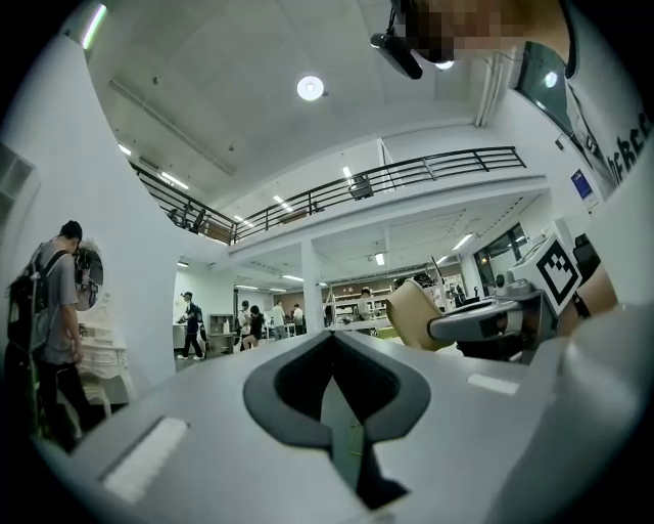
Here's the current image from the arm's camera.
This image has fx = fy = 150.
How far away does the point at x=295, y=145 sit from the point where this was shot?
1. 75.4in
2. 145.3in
2
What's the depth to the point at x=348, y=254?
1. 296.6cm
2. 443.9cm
2
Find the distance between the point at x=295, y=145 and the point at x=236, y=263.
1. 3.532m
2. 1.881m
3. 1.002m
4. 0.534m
1
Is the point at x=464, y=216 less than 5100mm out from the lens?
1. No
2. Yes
2
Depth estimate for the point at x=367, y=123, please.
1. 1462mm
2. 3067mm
2
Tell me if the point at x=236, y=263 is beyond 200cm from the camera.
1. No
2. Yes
2
